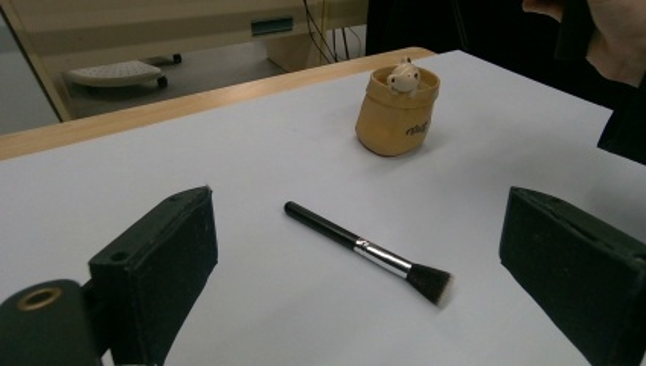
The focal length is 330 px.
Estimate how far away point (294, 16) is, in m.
1.545
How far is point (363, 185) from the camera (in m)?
0.333
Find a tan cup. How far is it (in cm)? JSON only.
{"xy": [393, 122], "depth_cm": 34.4}
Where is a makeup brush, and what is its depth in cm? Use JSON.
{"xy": [428, 279], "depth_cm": 23.6}
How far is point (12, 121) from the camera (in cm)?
113.0
